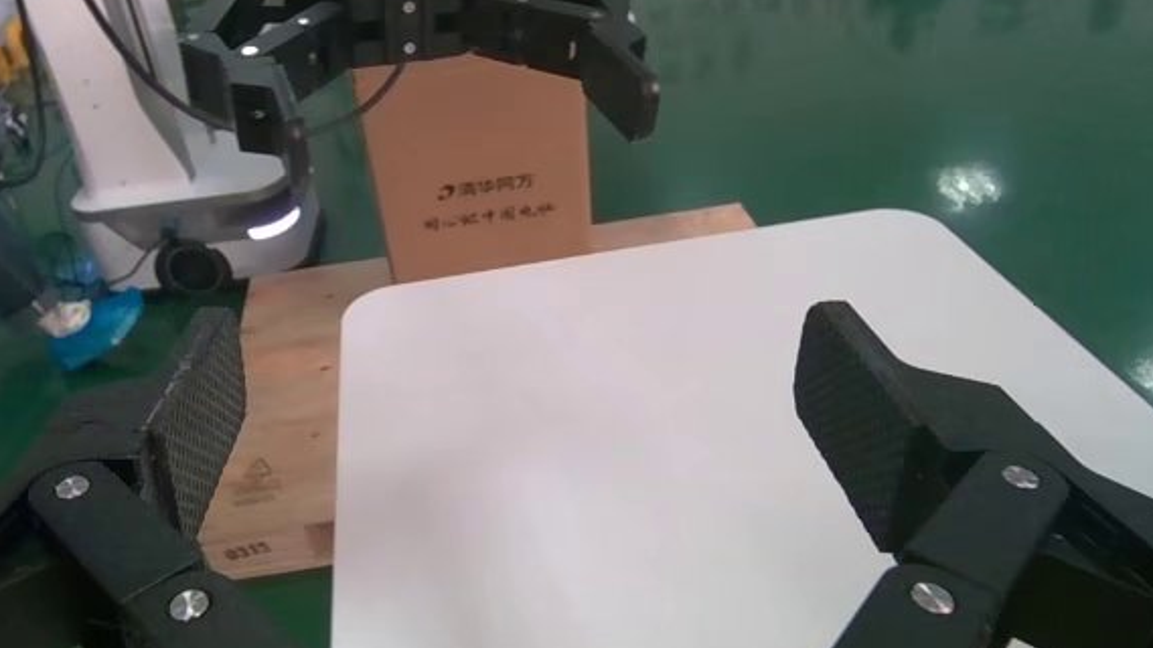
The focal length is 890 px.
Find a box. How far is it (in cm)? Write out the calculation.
Pixel: (475, 132)
Opposite edges: (373, 178), (585, 145)
Size in the image = sqrt((585 - 373)^2 + (178 - 145)^2) = 215 px
True size ≈ 40.7 cm
Depth = focal length * true size / size in the image = 890 * 40.7 / 215 = 168.5 cm
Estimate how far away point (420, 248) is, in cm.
177.0
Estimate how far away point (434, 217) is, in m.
1.732
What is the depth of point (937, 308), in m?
0.740
